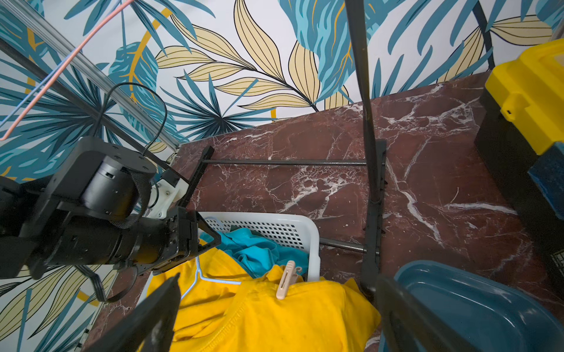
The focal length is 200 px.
Q: hey which is further back, the spot at pixel <94, 222> or the pale peach clothespin at <287, 279>
Tell me briefly.
A: I'd go with the pale peach clothespin at <287, 279>.
Q: In terms of distance to the camera, which is greater: the spot at pixel <364, 239> or the spot at pixel <347, 299>? Tell me briefly.
A: That's the spot at pixel <364, 239>.
Q: Please report the distance between the lens and the spot at pixel <267, 218>. (Unit: inches) Tell me briefly.
A: Its depth is about 14.9 inches.
